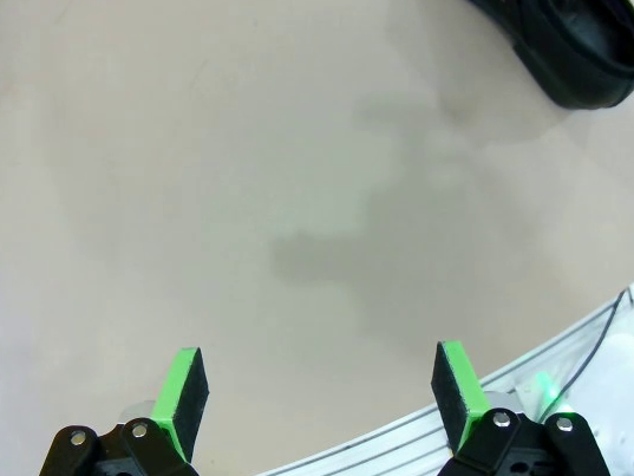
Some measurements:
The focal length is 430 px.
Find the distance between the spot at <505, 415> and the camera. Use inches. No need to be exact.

4in.

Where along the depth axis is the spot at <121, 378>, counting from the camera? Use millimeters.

346mm.

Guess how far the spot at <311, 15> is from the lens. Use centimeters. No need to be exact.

29cm.

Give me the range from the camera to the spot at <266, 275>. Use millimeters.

324mm.

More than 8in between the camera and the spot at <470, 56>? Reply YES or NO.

YES.

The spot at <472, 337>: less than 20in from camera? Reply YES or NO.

YES.

